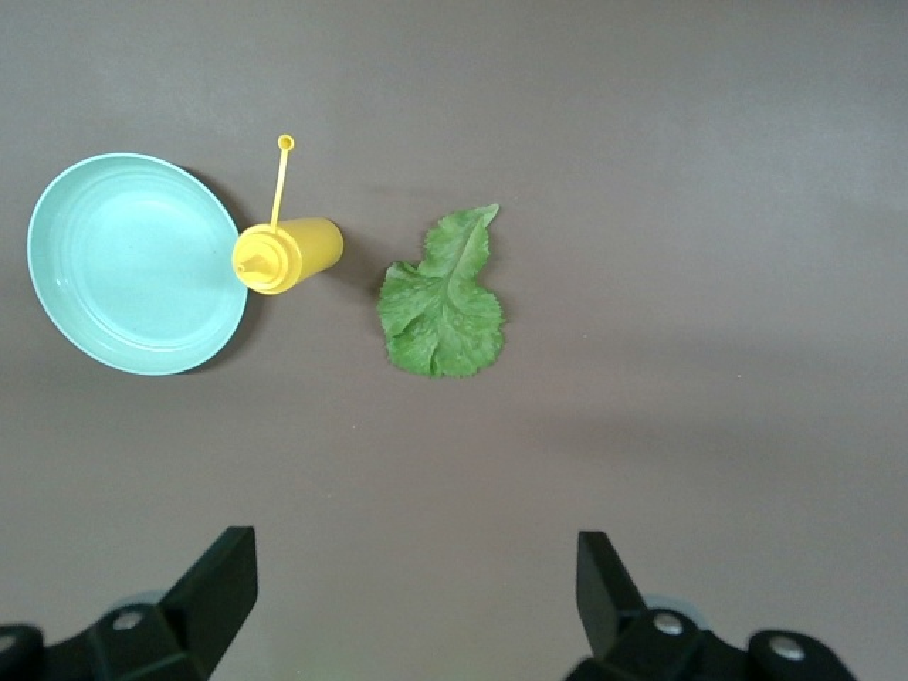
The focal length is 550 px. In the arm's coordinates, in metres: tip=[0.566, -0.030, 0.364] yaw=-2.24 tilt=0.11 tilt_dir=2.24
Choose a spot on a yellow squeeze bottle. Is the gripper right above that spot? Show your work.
Yellow squeeze bottle: at (291, 254)
Where the gripper would land: (451, 323)
Offset right in the image ~ -0.103 m
Offset up in the image ~ 0.073 m
Image right, in the arm's axes = (cos(yaw), sin(yaw)) = (cos(-2.24), sin(-2.24)) = (-0.620, -0.784)
Image up, in the arm's axes = (-sin(yaw), cos(yaw)) = (0.784, -0.620)
Move = offset right * image right + offset up * image up = -0.103 * (-0.620, -0.784) + 0.073 * (0.784, -0.620) = (0.121, 0.035) m
Goal = tip + move = (0.566, -0.030) + (0.121, 0.035) = (0.687, 0.005) m
Length of the move = sqrt(0.121**2 + 0.035**2) = 0.126 m
Lined up (within 0.02 m)? 0.126 >= 0.02, so no
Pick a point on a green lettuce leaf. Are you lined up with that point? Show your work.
Green lettuce leaf: at (443, 298)
Where the gripper would land: (451, 323)
Offset right in the image ~ -0.006 m
Offset up in the image ~ 0.024 m
Image right, in the arm's axes = (cos(yaw), sin(yaw)) = (cos(-2.24), sin(-2.24)) = (-0.620, -0.784)
Image up, in the arm's axes = (-sin(yaw), cos(yaw)) = (0.784, -0.620)
Move = offset right * image right + offset up * image up = -0.006 * (-0.620, -0.784) + 0.024 * (0.784, -0.620) = (0.023, -0.010) m
Goal = tip + move = (0.566, -0.030) + (0.023, -0.010) = (0.589, -0.040) m
Length of the move = sqrt(0.023**2 + (-0.010)**2) = 0.025 m
Lined up (within 0.02 m)? 0.025 >= 0.02, so no
